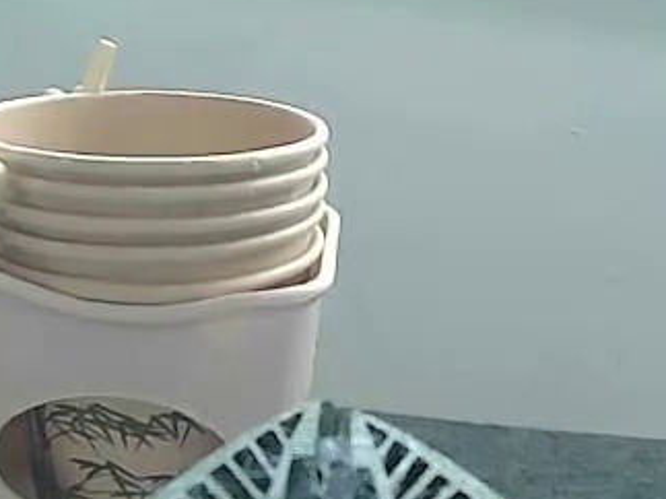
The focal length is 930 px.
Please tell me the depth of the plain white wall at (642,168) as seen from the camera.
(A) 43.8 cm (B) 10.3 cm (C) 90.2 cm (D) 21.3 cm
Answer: (A) 43.8 cm
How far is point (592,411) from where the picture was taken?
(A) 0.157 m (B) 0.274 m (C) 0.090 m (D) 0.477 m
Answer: (D) 0.477 m
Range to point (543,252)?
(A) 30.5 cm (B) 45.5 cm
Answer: (B) 45.5 cm
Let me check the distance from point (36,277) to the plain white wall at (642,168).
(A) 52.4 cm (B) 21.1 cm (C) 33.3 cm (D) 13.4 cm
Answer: (C) 33.3 cm
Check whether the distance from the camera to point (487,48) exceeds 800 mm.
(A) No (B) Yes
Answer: (A) No
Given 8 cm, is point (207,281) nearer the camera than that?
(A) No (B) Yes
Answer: (A) No
